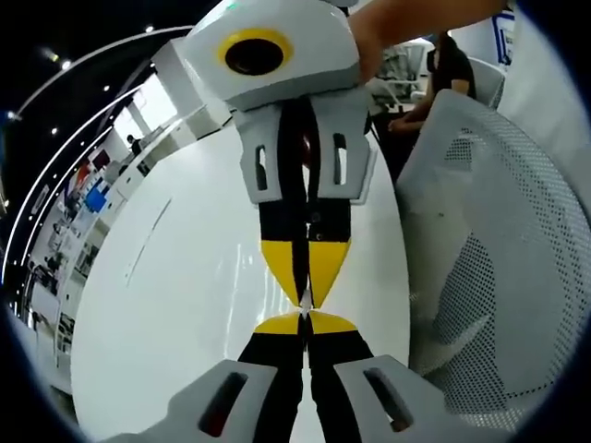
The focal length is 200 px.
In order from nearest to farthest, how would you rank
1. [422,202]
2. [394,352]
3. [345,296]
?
[394,352] < [345,296] < [422,202]

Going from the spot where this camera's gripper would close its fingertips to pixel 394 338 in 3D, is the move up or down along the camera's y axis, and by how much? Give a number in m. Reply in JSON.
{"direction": "down", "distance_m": 0.064}

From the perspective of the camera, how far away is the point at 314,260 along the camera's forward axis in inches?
4.29

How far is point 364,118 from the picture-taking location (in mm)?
88

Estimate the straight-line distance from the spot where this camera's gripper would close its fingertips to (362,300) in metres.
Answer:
0.10

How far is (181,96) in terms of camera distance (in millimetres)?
3106

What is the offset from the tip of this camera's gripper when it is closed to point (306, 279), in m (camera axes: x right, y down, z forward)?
(0.006, -0.014, -0.001)

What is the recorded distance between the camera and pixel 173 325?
0.23m

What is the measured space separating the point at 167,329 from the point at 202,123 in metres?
4.14

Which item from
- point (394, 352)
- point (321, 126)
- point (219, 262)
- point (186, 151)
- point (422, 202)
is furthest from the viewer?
point (186, 151)

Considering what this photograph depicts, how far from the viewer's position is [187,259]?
1.020 ft

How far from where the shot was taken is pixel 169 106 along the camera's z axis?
3396 mm

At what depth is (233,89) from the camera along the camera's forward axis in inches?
3.01

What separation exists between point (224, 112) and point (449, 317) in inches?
189.01

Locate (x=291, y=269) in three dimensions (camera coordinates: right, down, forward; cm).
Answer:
(-0.6, 2.9, 11.5)

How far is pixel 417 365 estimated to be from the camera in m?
0.14

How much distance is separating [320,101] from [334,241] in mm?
77

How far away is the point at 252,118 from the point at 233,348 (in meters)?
0.24

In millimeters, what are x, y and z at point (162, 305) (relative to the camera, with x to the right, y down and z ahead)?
(-245, 147, 261)

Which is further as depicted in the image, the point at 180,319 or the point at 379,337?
the point at 180,319

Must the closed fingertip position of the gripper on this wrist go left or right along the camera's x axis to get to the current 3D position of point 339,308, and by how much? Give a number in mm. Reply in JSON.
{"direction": "right", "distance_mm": 44}

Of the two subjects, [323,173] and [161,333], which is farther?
[161,333]

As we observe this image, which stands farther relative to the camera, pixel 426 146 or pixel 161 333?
pixel 161 333

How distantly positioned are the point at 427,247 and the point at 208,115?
4.29m

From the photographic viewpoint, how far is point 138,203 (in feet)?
2.11

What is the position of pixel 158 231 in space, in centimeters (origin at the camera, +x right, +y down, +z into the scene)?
(-37.4, 2.3, 41.4)

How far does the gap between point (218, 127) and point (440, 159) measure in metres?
4.32
